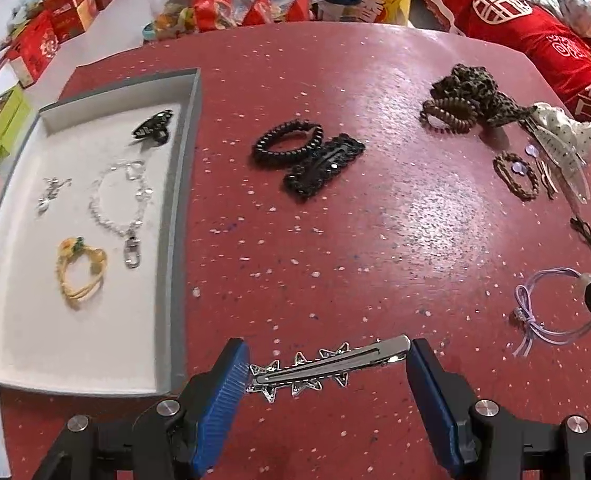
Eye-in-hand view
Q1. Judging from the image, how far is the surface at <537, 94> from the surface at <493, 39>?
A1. Close to 97.3 cm.

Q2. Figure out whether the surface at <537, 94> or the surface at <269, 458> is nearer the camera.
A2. The surface at <269, 458> is closer to the camera.

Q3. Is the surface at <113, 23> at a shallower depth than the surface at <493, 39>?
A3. Nope

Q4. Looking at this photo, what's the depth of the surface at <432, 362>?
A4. Roughly 9.5 cm from the viewpoint.

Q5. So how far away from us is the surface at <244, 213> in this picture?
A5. That's 24.8 cm.

